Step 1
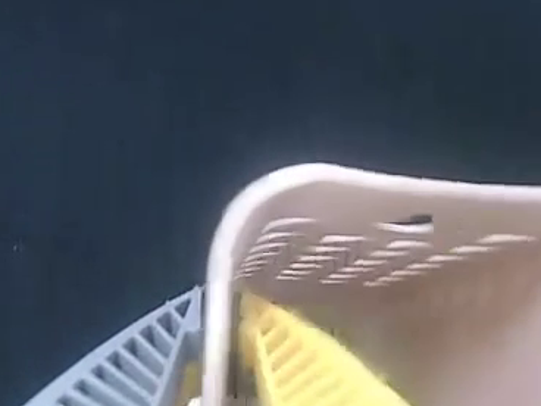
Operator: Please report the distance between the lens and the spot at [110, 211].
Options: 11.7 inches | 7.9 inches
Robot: 11.7 inches
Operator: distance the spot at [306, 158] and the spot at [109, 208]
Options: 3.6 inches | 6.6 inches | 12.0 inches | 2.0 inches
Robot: 3.6 inches
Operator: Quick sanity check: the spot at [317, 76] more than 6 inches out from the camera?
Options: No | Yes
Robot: Yes
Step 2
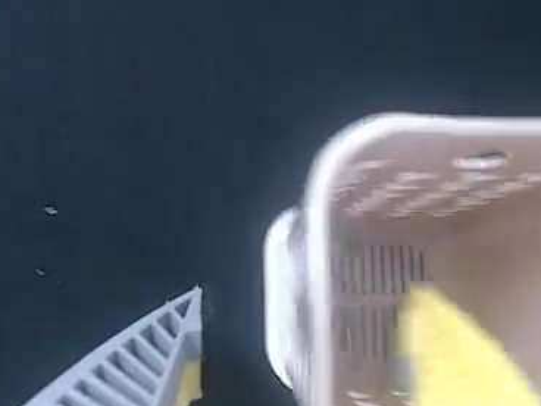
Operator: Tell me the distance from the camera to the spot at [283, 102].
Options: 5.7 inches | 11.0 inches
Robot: 11.0 inches
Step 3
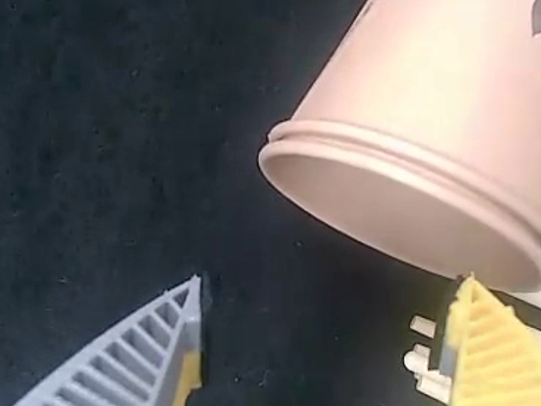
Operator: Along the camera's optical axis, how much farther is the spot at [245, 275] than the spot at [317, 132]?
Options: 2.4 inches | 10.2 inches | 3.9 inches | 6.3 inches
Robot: 2.4 inches
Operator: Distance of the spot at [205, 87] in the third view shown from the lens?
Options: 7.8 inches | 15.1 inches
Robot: 7.8 inches
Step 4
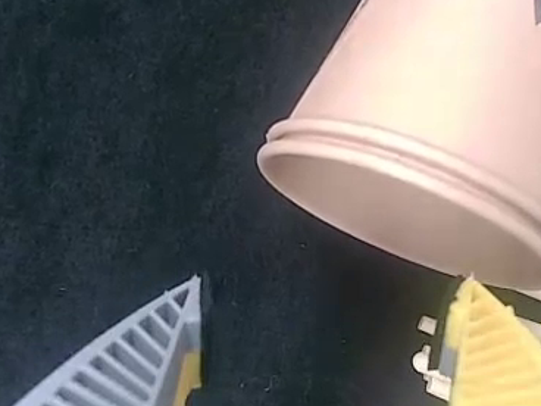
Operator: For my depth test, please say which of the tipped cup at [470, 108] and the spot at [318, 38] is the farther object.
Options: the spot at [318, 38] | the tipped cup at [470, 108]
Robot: the spot at [318, 38]
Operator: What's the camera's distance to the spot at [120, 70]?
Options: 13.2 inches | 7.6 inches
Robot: 7.6 inches
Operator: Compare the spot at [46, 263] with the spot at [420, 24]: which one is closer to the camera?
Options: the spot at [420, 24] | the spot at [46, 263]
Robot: the spot at [420, 24]
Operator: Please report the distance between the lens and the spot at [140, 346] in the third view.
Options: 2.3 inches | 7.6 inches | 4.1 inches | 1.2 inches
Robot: 4.1 inches
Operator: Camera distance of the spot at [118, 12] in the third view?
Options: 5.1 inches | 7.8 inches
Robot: 7.8 inches
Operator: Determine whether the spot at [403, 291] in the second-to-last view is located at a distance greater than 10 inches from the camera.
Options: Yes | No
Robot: No
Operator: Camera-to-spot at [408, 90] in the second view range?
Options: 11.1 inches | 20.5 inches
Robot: 11.1 inches
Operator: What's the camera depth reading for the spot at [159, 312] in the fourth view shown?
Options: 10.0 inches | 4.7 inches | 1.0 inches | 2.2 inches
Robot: 4.7 inches
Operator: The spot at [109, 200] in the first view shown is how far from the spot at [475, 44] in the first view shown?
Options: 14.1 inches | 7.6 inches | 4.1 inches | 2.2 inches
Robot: 7.6 inches
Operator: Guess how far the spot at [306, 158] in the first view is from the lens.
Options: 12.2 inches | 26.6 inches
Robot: 12.2 inches
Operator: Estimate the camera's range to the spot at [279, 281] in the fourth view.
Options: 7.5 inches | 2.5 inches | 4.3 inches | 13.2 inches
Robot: 7.5 inches
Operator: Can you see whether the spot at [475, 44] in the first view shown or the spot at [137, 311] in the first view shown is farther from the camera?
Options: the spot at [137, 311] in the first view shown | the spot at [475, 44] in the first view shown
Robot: the spot at [475, 44] in the first view shown
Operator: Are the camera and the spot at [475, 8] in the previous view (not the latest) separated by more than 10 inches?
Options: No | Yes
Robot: No
